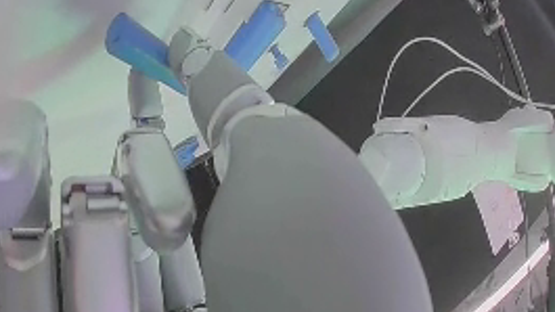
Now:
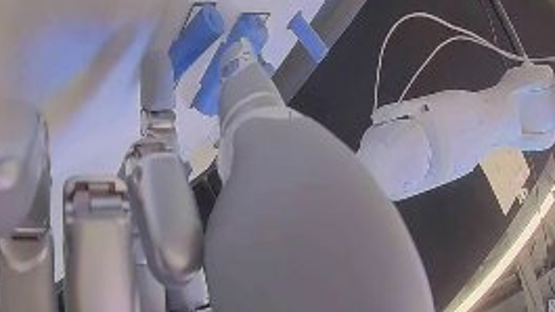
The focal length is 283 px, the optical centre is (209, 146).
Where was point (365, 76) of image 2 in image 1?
[373, 88]
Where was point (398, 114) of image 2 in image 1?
[400, 128]
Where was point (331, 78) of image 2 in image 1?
[340, 85]
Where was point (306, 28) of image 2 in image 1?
[322, 29]
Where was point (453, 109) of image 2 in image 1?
[451, 134]
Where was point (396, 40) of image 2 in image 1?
[406, 59]
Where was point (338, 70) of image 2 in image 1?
[347, 78]
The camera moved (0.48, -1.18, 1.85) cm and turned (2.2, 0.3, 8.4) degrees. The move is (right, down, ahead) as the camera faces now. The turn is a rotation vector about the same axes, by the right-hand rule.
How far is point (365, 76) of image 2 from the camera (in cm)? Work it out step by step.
Same point in image 1: (373, 88)
Lens distortion: too large to triangulate
Estimated depth ≈ 68.3 cm
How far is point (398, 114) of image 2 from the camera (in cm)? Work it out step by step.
Same point in image 1: (400, 128)
Lens distortion: too large to triangulate
Estimated depth ≈ 34.4 cm
